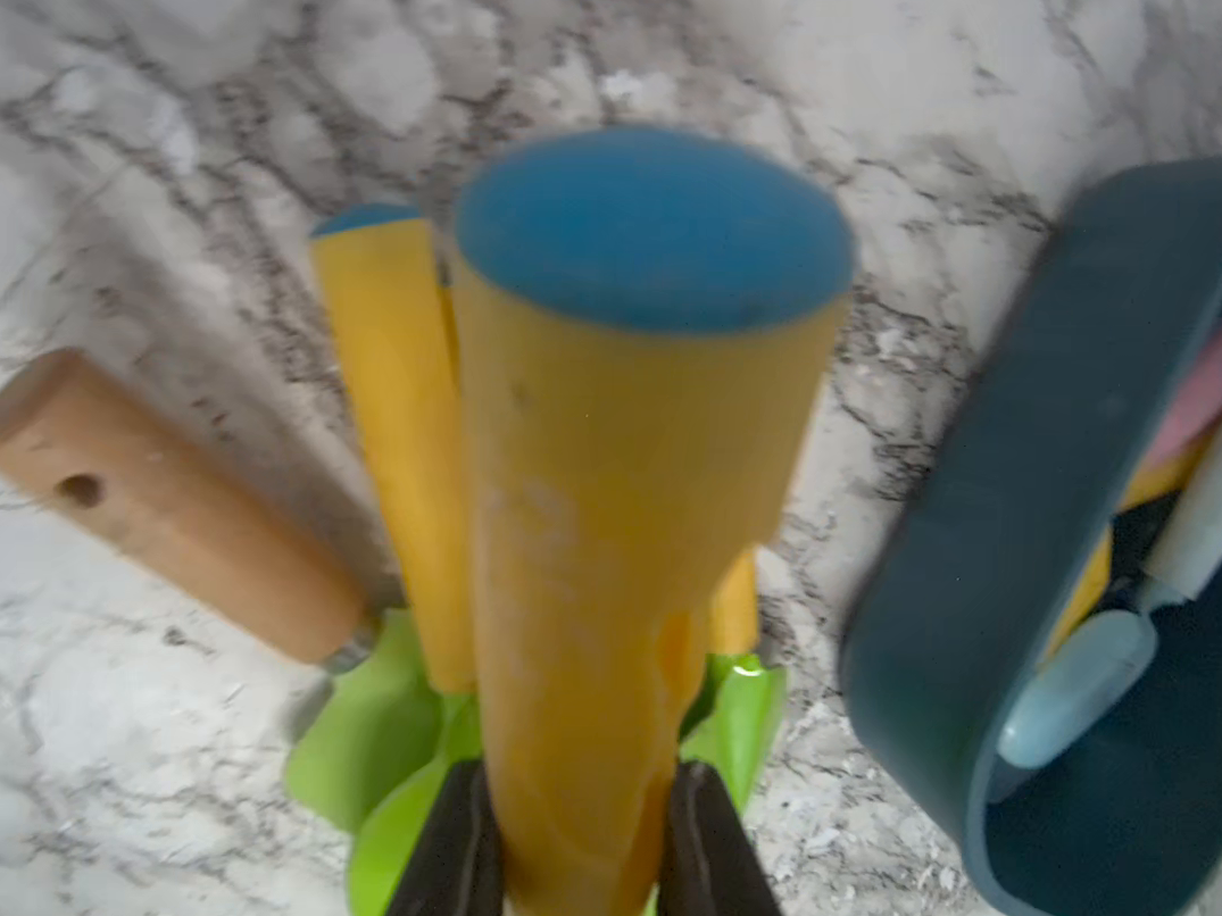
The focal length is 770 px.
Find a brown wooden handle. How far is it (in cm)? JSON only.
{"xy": [80, 446], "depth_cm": 12.8}
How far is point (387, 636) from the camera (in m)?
0.180
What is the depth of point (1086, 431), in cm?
21.9
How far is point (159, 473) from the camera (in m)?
0.138
